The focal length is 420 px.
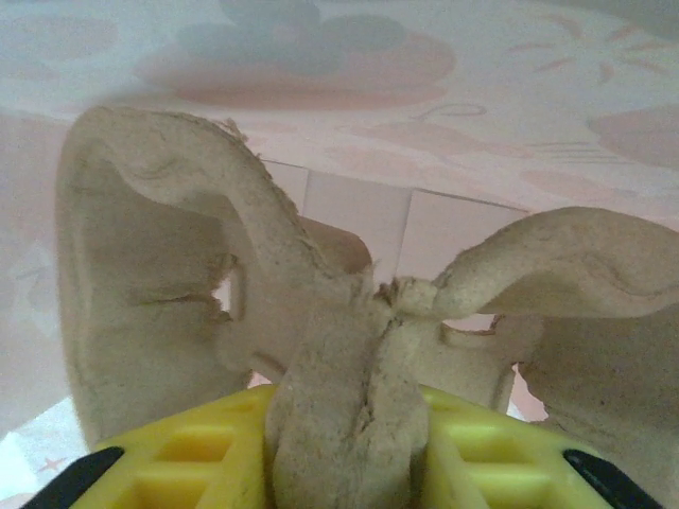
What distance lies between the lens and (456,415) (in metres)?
0.074

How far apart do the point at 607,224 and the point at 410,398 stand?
0.156ft

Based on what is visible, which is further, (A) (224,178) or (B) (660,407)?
(B) (660,407)

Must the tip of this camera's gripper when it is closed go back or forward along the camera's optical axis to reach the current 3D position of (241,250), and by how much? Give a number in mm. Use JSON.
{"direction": "forward", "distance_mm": 28}

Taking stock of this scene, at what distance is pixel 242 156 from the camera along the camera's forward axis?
0.249 feet

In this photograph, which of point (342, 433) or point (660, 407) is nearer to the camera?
point (342, 433)

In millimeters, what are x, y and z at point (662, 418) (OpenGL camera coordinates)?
(81, -41, -103)

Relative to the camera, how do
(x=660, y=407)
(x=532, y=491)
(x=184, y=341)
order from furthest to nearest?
(x=184, y=341), (x=660, y=407), (x=532, y=491)

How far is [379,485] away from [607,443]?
0.272 ft

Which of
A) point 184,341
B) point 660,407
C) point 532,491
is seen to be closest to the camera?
point 532,491

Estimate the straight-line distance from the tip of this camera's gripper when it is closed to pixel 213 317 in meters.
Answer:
0.059

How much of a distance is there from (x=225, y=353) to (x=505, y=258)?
0.307 feet

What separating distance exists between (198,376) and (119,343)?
0.085ft

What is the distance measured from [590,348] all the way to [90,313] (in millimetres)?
146

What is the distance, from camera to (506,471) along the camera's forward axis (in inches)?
2.30

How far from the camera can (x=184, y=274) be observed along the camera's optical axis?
12.8 cm

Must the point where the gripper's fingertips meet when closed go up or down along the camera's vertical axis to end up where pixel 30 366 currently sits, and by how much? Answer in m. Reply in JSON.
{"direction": "down", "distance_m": 0.048}

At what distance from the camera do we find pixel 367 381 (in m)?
0.072

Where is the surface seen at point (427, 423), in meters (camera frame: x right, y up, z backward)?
(0.015, -0.028, -0.070)

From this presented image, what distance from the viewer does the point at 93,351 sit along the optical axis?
0.124m

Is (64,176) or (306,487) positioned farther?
(64,176)

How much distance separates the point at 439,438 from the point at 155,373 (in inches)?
3.75

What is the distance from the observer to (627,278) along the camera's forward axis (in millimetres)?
76

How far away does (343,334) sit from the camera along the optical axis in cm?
7.7

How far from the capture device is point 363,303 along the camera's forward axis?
0.078m

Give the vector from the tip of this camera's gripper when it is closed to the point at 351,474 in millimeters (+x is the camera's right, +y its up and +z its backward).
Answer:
(1, -1, 29)

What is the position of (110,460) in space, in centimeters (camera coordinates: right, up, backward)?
(-3.3, -3.0, -6.1)
